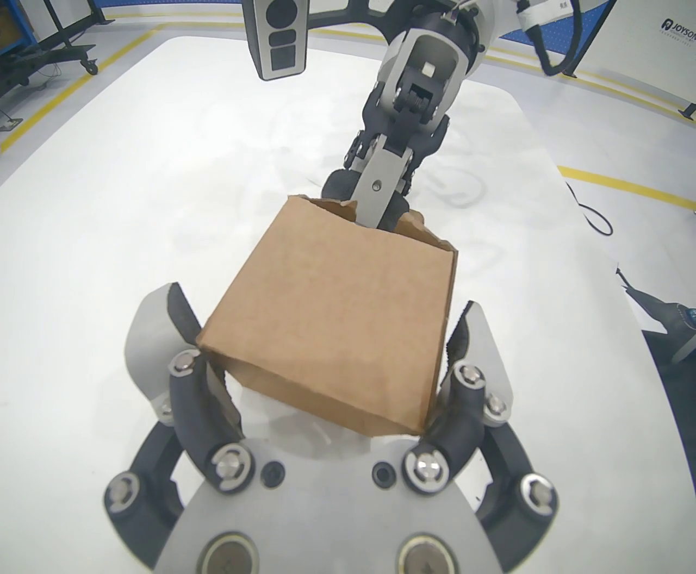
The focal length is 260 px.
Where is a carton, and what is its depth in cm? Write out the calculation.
Location: (337, 326)
Edges: (243, 264), (444, 345)
Apparent size = √((444 − 243)² + (345 − 264)²) = 217 px
Real size ≈ 8.0 cm
Depth = focal length × real size / apparent size = 260 × 8.0 / 217 = 9.6 cm
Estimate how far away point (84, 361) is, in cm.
14.9
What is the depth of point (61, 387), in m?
0.140
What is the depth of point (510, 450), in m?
0.072
